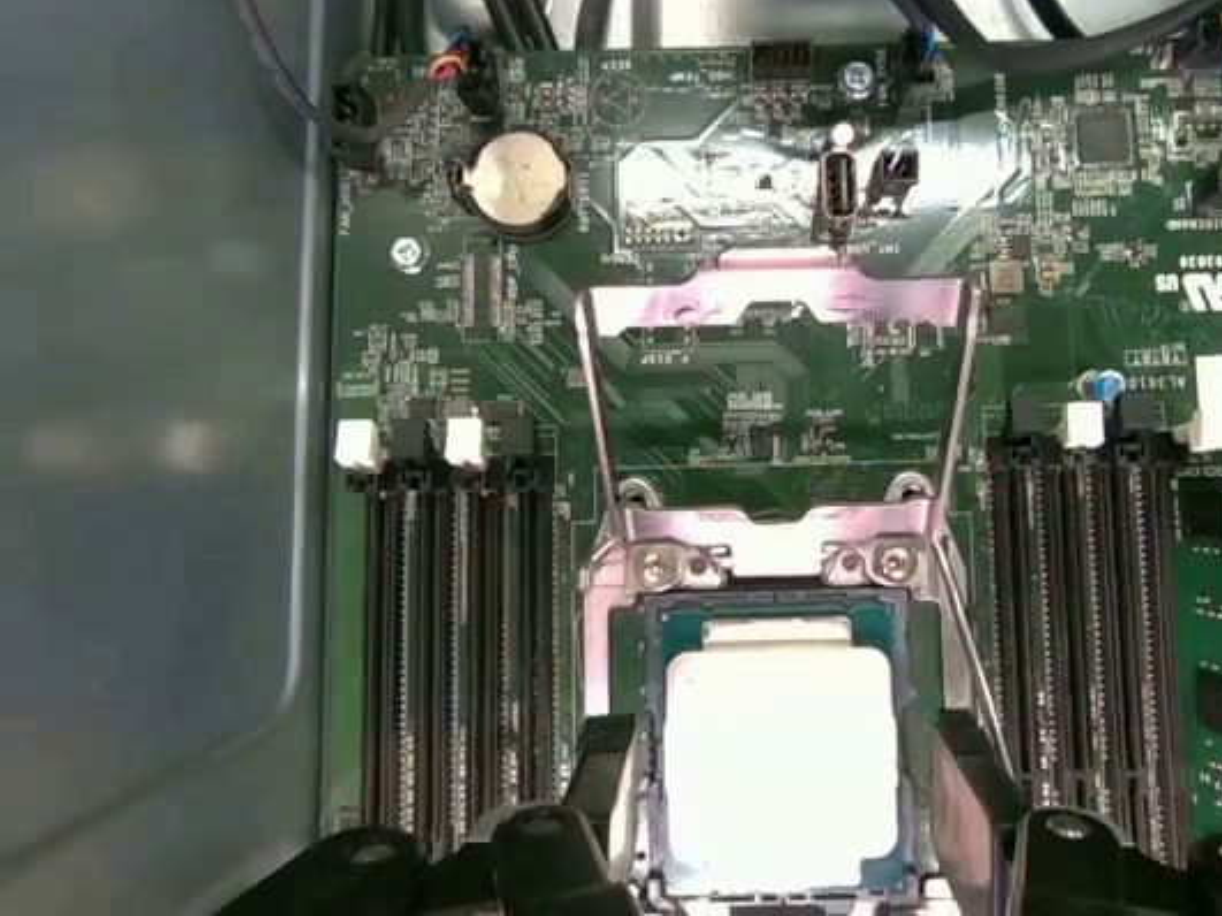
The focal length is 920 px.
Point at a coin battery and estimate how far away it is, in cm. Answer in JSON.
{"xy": [512, 178], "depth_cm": 18.6}
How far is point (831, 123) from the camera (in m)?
0.19
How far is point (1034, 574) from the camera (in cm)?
18.0
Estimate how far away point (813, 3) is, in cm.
21.1
